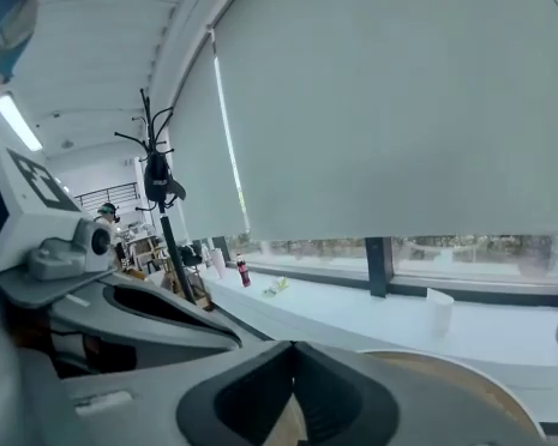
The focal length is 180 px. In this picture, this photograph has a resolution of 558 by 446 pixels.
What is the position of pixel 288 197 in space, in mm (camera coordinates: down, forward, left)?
(-143, 999, -52)

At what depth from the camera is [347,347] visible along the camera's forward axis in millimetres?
592

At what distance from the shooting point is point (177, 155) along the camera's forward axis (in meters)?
2.402

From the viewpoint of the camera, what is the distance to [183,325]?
9.2cm

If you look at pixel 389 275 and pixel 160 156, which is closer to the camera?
pixel 389 275

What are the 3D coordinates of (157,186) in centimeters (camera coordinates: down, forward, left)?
(-23.3, 99.4, 72.3)

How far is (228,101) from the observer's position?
4.077ft

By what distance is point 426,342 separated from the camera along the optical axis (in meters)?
0.395

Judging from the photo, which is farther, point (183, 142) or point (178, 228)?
point (178, 228)

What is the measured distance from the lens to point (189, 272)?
2121mm

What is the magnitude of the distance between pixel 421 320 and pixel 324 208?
0.634 meters

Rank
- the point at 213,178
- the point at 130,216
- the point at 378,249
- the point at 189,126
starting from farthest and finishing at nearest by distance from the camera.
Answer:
the point at 130,216, the point at 189,126, the point at 213,178, the point at 378,249

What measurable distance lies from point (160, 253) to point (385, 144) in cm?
219.5

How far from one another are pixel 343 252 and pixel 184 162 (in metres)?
2.227

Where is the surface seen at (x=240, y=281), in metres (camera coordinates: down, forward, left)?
(0.490, 1.480, 0.334)

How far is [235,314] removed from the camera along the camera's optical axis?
1453mm

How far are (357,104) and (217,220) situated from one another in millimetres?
1537

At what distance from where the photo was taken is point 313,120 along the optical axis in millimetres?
784

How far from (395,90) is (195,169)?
6.544ft

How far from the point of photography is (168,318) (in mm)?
112

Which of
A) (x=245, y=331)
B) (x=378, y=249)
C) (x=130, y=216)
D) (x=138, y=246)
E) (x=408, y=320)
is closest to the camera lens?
(x=408, y=320)

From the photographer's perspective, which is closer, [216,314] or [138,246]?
[216,314]

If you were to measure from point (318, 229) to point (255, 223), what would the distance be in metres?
0.547
